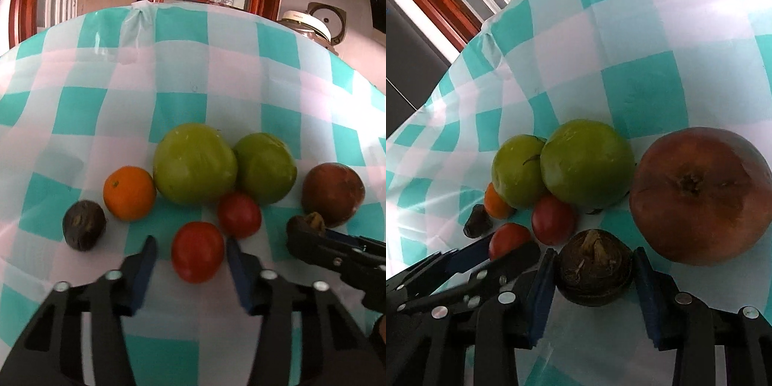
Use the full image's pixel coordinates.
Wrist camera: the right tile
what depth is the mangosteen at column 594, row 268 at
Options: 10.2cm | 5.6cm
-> 10.2cm
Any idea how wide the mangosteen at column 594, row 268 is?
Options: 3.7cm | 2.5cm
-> 3.7cm
